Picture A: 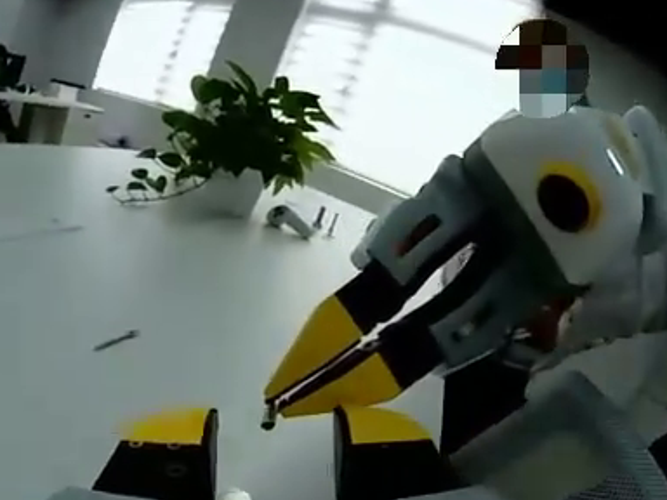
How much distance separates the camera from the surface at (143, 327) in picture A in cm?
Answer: 33.3
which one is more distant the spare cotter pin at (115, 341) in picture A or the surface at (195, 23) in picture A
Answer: surface at (195, 23) in picture A
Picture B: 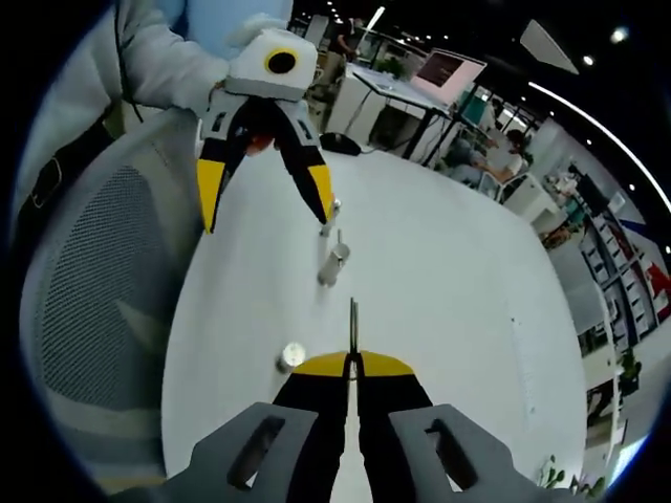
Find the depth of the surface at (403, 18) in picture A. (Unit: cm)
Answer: 228.7
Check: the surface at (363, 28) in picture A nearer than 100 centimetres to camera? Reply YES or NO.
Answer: NO.
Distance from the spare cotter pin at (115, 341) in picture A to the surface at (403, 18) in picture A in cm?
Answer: 278.3
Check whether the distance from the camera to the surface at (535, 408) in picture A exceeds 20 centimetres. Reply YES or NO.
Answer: YES.
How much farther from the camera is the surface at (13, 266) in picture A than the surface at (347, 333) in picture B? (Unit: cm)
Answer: 4.8
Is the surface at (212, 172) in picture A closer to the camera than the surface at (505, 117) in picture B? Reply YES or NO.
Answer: YES.
